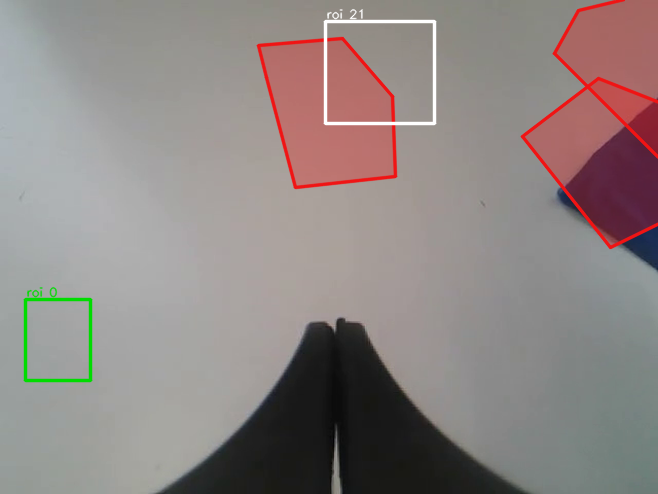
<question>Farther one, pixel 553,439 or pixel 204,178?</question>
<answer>Pixel 204,178.</answer>
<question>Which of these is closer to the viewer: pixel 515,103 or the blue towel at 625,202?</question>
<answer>The blue towel at 625,202.</answer>
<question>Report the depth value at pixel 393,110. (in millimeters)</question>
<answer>Roughly 450 mm.</answer>
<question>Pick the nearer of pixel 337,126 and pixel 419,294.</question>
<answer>Pixel 419,294.</answer>
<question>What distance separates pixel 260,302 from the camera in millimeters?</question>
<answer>Roughly 353 mm.</answer>
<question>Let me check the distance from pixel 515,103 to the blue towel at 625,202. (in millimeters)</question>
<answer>Roughly 125 mm.</answer>
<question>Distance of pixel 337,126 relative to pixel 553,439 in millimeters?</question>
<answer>Roughly 286 mm.</answer>
